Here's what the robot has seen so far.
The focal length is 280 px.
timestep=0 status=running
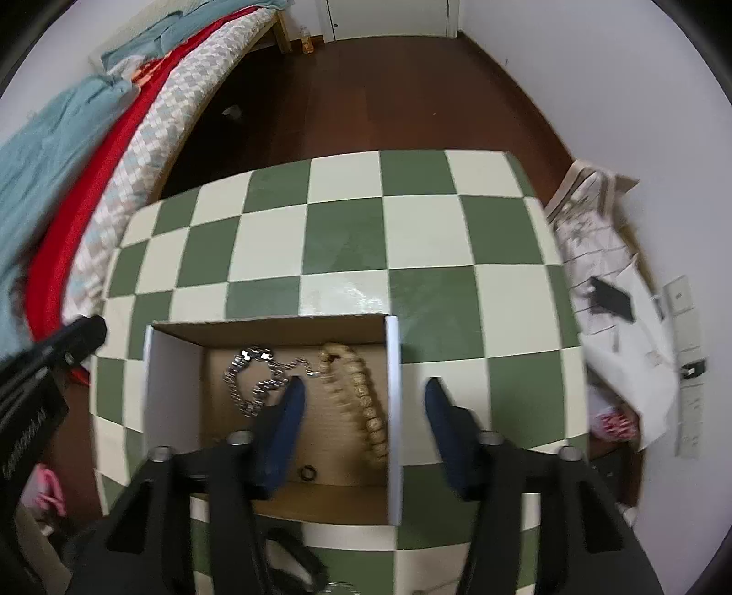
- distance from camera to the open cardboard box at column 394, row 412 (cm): 13.5
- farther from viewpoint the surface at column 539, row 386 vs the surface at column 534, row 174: surface at column 534, row 174
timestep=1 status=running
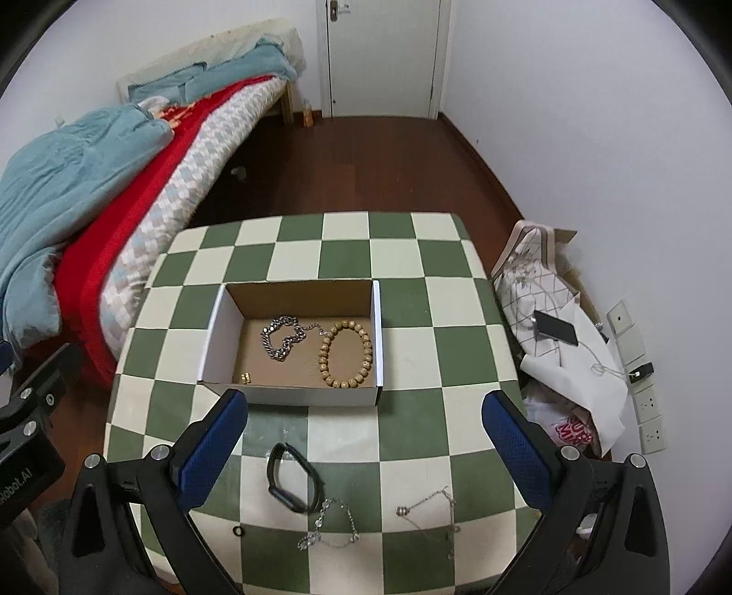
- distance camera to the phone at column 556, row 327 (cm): 61.2
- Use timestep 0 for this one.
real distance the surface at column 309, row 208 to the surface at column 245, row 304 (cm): 11.1
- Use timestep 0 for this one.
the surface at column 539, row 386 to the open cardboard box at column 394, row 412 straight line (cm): 14.2
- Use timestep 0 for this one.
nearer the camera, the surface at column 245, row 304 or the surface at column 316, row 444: surface at column 316, row 444
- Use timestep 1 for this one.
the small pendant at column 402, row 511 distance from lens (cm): 23.1
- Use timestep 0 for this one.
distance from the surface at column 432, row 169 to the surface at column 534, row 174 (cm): 81.2
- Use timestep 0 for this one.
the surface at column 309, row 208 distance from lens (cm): 26.2
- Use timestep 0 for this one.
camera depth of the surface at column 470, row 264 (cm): 22.9
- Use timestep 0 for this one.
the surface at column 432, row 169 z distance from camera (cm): 26.4
